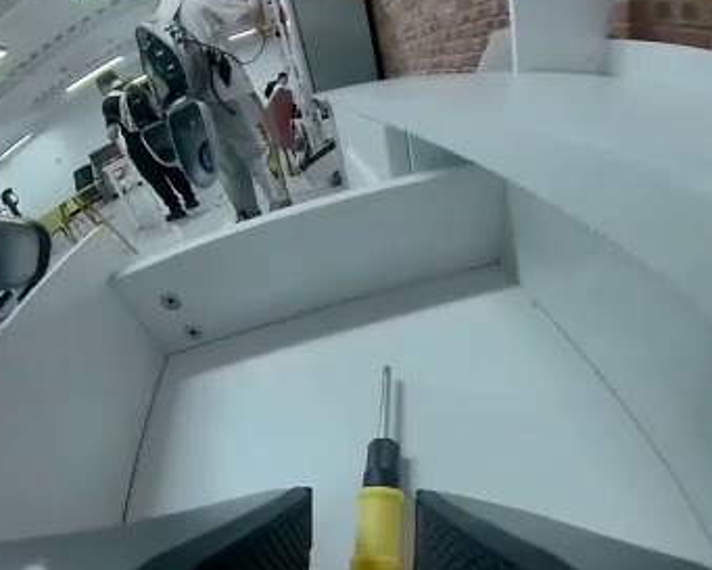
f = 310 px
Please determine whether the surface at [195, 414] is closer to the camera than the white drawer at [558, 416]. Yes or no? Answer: no
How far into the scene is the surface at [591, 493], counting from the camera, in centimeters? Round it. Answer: 10 cm
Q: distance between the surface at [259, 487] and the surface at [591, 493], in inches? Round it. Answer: 7 in
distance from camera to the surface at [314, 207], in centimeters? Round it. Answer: 20 cm
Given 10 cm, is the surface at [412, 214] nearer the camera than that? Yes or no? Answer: no
